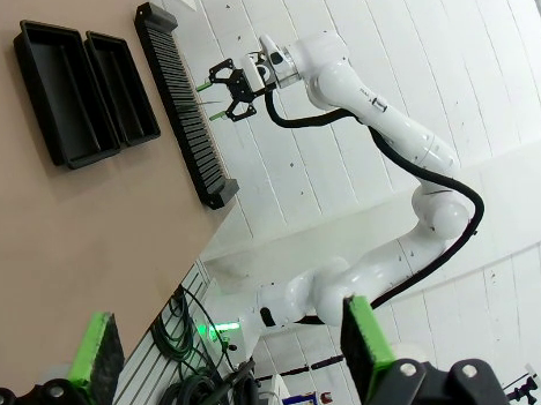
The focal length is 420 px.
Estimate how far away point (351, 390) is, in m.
2.21
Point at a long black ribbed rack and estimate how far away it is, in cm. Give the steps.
Position in the image: (155, 22)
Edge pixels: (147, 4), (223, 206)
Size in the image = √((223 − 147)² + (206 − 4)²) = 216 px
Actual size ≈ 47.2 cm
Depth = focal length × actual size / size in the image = 420 × 47.2 / 216 = 91.8 cm
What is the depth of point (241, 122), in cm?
207.8
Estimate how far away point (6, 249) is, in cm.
34.1
